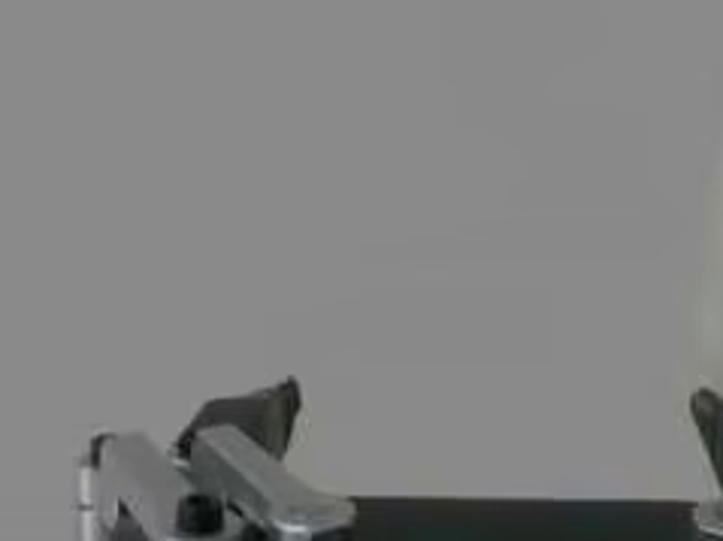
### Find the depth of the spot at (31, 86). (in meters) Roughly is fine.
It's 0.61 meters away.

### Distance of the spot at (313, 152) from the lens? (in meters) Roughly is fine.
0.61 meters or so.

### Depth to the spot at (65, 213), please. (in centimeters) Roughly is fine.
Estimated at 63 centimeters.

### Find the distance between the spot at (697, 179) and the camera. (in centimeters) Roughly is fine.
Estimated at 59 centimeters.

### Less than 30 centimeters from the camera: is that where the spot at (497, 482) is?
no

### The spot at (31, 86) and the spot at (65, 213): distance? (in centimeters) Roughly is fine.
Straight line: 8 centimeters.

